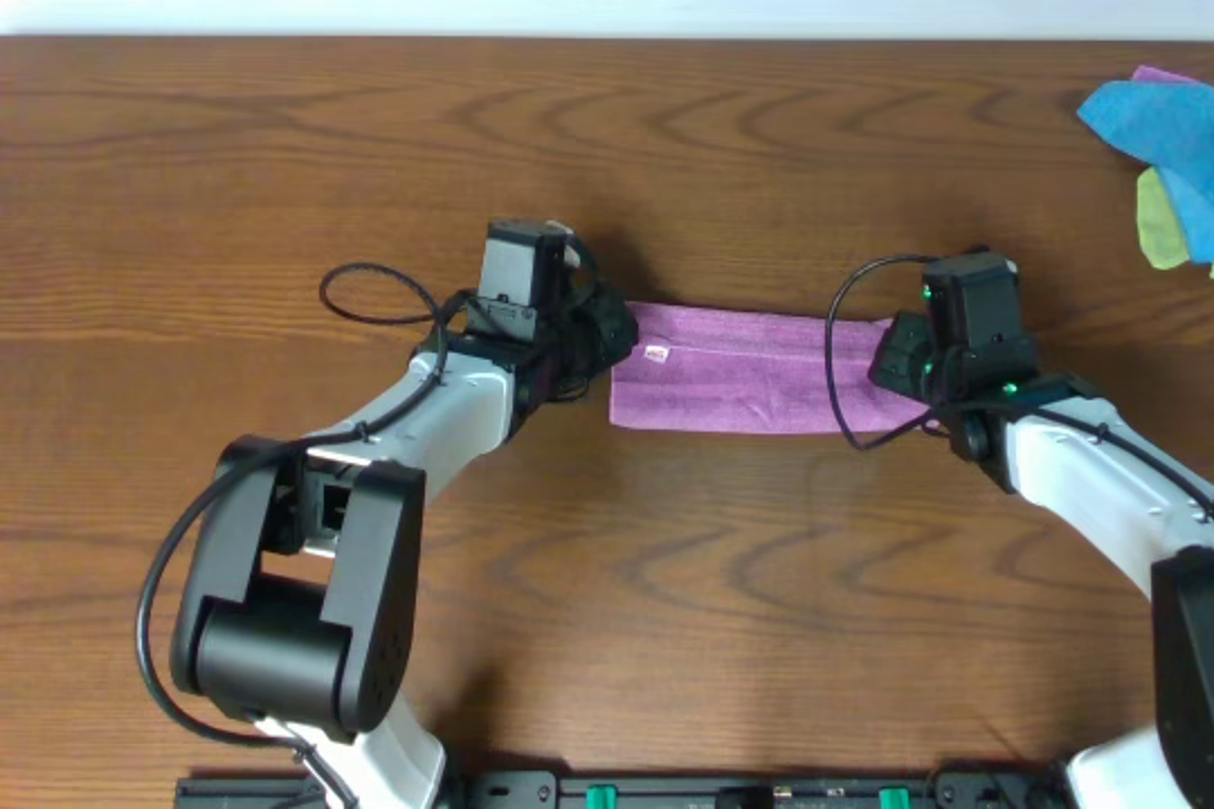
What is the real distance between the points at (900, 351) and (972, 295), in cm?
14.1
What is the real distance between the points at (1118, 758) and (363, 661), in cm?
43.4
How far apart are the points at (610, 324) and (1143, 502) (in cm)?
44.8
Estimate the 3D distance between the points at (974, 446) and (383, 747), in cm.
39.9
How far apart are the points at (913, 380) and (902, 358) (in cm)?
2.0
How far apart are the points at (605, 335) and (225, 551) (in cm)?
40.7
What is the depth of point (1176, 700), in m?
0.472
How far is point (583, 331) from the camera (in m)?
0.814
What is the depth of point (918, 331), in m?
0.812
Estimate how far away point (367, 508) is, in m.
0.470
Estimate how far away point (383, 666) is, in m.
0.486
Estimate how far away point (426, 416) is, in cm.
56.5
